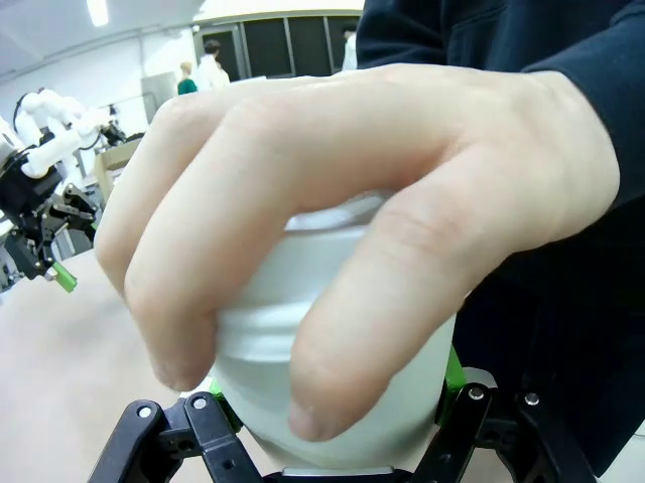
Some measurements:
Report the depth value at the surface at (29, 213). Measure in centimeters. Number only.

33.1

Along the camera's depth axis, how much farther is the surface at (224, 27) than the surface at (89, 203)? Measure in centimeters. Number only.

505.1

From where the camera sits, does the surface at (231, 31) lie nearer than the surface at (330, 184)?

no

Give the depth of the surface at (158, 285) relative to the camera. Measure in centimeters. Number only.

6.4

